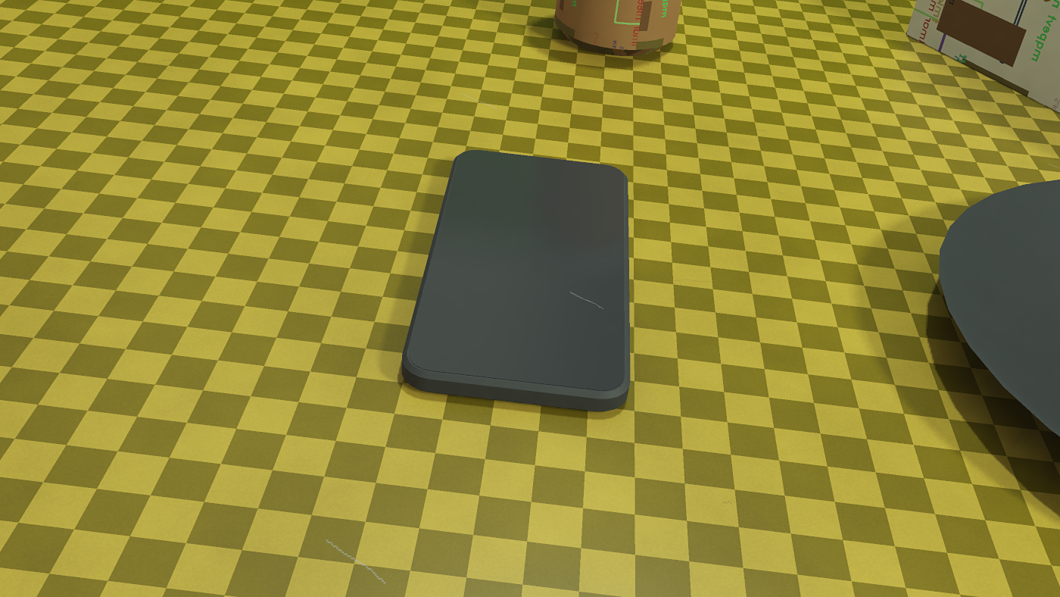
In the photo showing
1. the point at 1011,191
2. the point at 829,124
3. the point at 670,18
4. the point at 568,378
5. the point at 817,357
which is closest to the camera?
the point at 568,378

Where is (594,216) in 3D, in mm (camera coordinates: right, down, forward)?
(24, -31, 408)

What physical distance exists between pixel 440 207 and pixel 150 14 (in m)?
0.23

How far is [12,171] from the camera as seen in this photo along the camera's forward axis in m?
0.41

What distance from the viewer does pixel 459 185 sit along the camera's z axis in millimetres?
417

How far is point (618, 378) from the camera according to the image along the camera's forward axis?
0.33m

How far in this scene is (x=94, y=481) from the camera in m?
0.29

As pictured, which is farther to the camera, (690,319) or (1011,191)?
(1011,191)

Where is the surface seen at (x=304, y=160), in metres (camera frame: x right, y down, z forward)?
(-0.091, -0.056, 0.438)

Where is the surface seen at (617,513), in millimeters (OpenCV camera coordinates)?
(24, 59, 297)

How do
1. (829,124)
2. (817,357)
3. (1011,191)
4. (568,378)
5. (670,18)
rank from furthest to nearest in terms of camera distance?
(670,18) → (829,124) → (1011,191) → (817,357) → (568,378)

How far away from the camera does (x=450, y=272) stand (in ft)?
1.21

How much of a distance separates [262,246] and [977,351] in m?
0.24

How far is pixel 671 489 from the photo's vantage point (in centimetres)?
30.6

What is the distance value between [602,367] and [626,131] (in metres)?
0.18

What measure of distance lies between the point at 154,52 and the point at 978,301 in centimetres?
37.6

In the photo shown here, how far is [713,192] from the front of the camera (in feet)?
1.47

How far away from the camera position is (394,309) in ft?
1.19

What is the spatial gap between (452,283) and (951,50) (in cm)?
37.0

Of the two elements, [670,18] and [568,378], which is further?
[670,18]

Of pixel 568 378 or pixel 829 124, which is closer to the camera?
pixel 568 378

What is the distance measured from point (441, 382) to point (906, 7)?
1.527 ft

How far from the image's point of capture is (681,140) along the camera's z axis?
1.588ft
